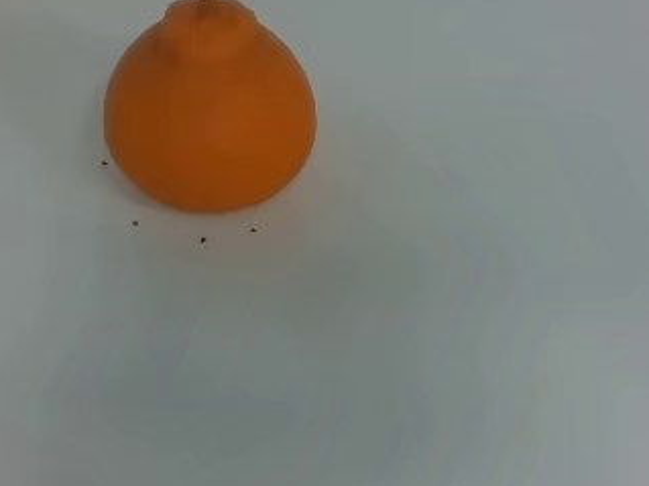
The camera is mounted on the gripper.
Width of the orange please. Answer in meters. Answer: 0.078 metres
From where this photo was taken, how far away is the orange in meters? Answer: 0.429 metres
